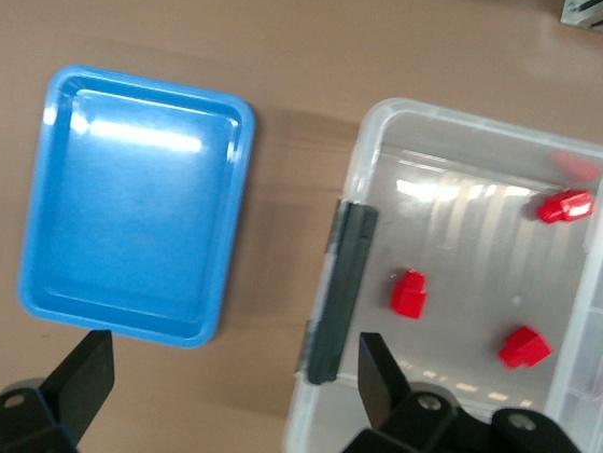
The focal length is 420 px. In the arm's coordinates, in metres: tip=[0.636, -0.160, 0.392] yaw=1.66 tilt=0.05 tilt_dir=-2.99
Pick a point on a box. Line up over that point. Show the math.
Box: at (367, 151)
Spot straight below the gripper: (255, 233)
Gap right in the picture ≈ 0.109 m
Gap up in the picture ≈ 0.094 m
Picture right, in the arm's axes = (cos(yaw), sin(yaw)) = (cos(1.66), sin(1.66)) = (-0.089, 0.996)
Picture up, in the arm's axes = (-sin(yaw), cos(yaw)) = (-0.996, -0.089)
Move = gap right × picture right + gap up × picture up = 0.109 × (-0.089, 0.996) + 0.094 × (-0.996, -0.089) = (-0.103, 0.100) m
Goal = tip + move = (0.636, -0.160) + (-0.103, 0.100) = (0.533, -0.060) m
Distance to move = √((-0.103)² + 0.100²) = 0.144 m
Lined up to begin with (within 0.02 m)? 0.144 ≥ 0.02, so no
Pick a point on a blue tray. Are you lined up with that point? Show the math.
Blue tray: at (135, 205)
Spot straight below the gripper: (255, 233)
Gap right in the picture ≈ -0.160 m
Gap up in the picture ≈ 0.040 m
Picture right, in the arm's axes = (cos(yaw), sin(yaw)) = (cos(1.66), sin(1.66)) = (-0.089, 0.996)
Picture up, in the arm's axes = (-sin(yaw), cos(yaw)) = (-0.996, -0.089)
Move = gap right × picture right + gap up × picture up = -0.160 × (-0.089, 0.996) + 0.040 × (-0.996, -0.089) = (-0.026, -0.163) m
Goal = tip + move = (0.636, -0.160) + (-0.026, -0.163) = (0.610, -0.323) m
Distance to move = √((-0.026)² + (-0.163)²) = 0.165 m
Lined up (within 0.02 m)? 0.165 ≥ 0.02, so no
